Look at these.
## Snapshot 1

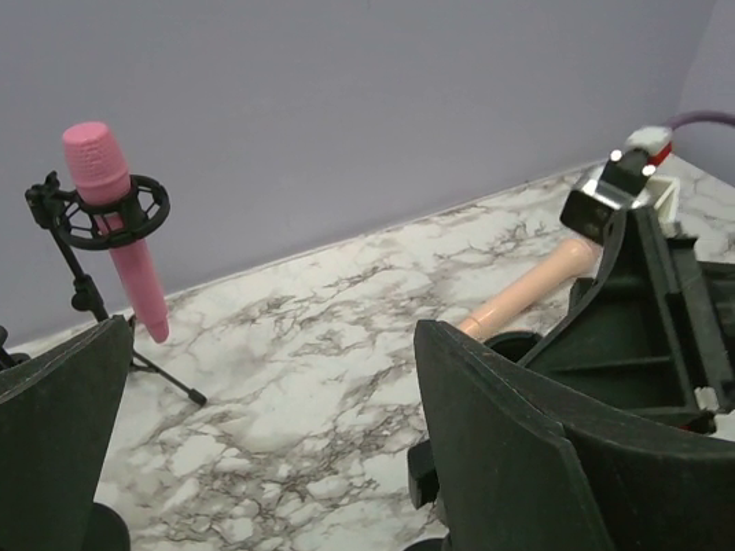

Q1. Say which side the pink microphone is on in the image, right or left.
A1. Left.

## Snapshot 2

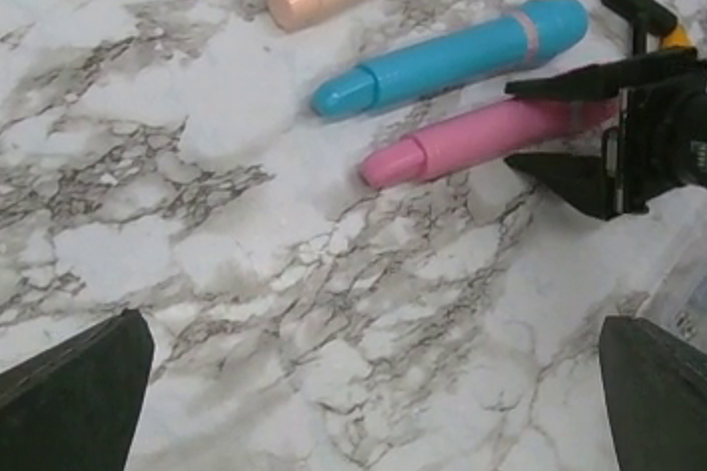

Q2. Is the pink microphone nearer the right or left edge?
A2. Right.

